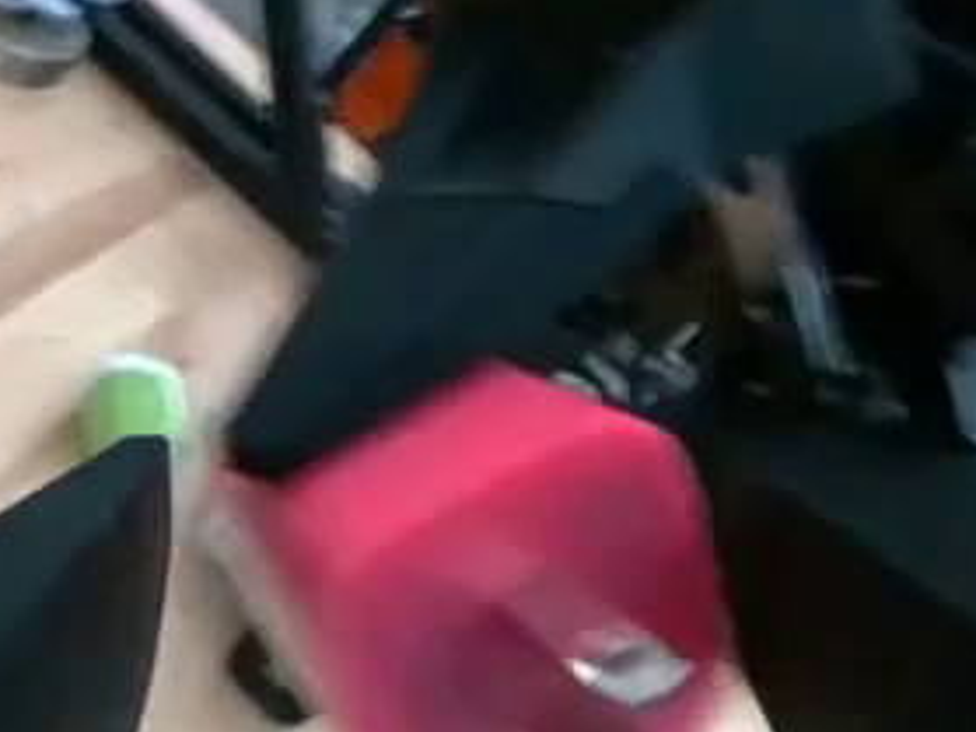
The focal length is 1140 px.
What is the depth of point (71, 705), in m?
0.079
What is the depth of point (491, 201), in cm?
11.7
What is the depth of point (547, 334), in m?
0.111
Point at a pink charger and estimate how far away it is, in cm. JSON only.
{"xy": [488, 565], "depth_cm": 9.3}
